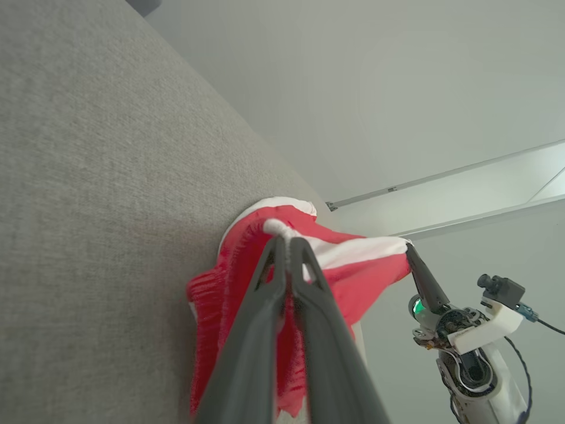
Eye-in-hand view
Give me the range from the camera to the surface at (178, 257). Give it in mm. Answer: ~193 millimetres.
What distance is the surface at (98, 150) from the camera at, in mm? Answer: ~164 millimetres.
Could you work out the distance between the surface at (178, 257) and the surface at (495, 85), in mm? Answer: ~950 millimetres.
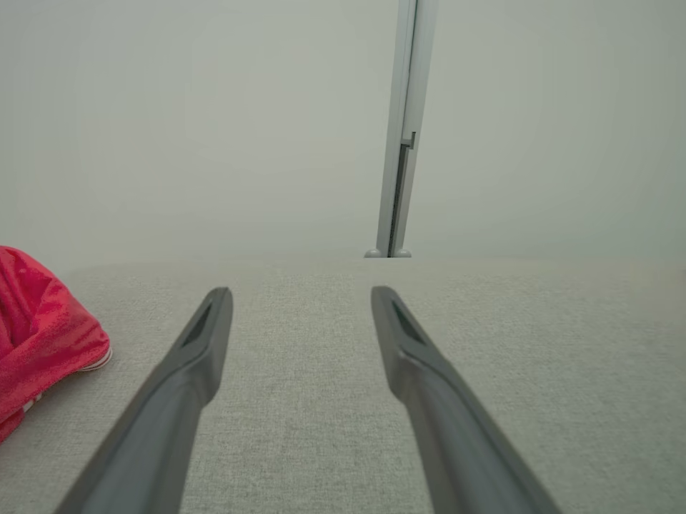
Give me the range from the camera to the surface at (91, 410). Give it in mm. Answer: ~223 millimetres.
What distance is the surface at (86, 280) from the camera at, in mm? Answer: ~406 millimetres.
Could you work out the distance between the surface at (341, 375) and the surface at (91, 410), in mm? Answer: ~182 millimetres.
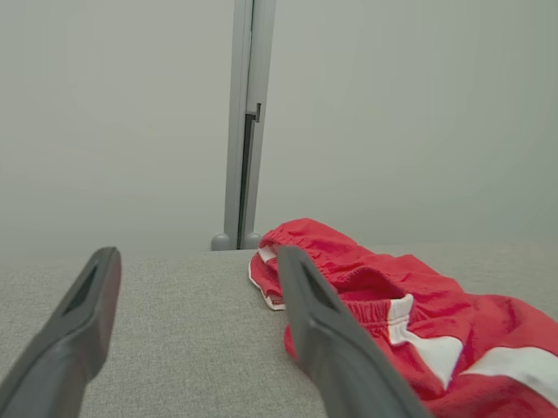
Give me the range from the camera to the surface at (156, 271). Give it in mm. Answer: ~409 millimetres.
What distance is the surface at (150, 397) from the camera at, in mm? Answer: ~243 millimetres.
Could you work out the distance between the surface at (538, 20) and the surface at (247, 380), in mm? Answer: ~908 millimetres.
